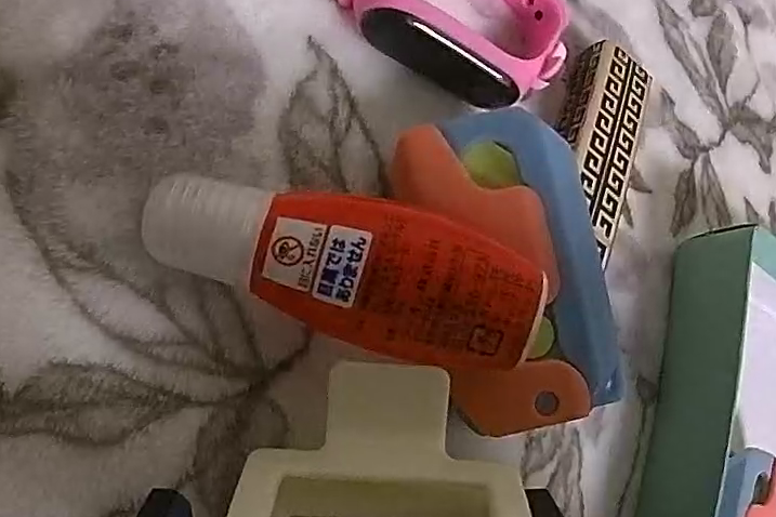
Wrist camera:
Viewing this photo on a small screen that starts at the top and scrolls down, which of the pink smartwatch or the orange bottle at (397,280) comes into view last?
the orange bottle

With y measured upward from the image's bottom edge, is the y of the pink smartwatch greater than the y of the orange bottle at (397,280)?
yes

